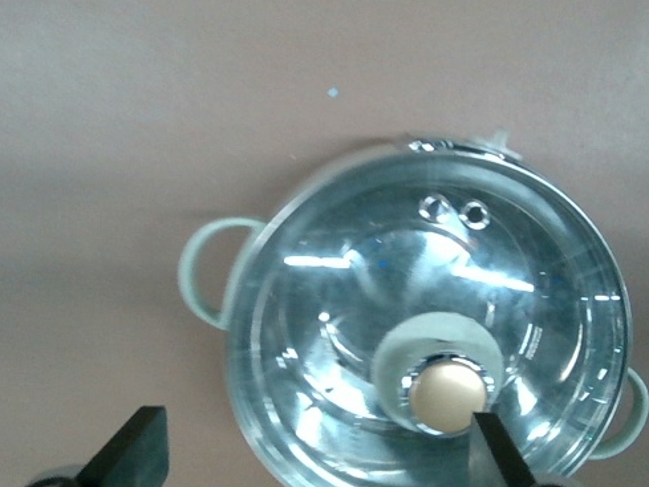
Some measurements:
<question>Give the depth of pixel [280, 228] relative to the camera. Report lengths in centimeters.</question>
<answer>The depth is 28.7 cm.</answer>
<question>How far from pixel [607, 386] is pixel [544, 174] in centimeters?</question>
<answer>Best guess: 17.5 cm.</answer>
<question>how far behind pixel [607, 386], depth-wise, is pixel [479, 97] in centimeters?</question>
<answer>Depth difference is 8.7 cm.</answer>
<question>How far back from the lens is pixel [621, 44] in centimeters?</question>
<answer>Maybe 39.1 cm.</answer>
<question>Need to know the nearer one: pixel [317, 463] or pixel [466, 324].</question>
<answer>Going with pixel [466, 324].</answer>
